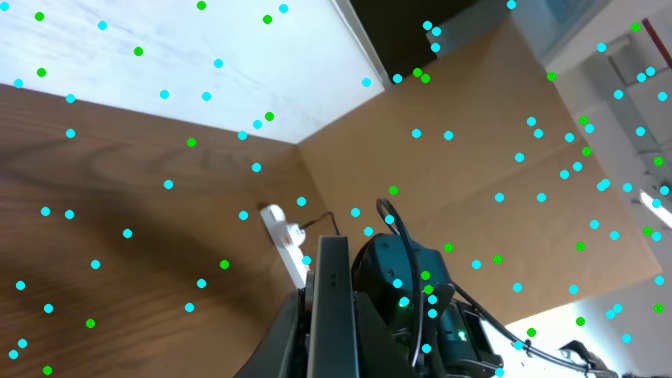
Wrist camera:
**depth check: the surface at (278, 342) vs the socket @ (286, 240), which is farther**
the socket @ (286, 240)

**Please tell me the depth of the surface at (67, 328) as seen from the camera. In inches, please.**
13.0 inches

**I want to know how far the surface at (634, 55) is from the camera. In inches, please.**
107.6 inches

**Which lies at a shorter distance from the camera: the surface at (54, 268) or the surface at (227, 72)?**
the surface at (54, 268)

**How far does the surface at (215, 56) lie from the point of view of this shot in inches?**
20.6 inches

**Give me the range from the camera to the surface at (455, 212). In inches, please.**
41.5 inches

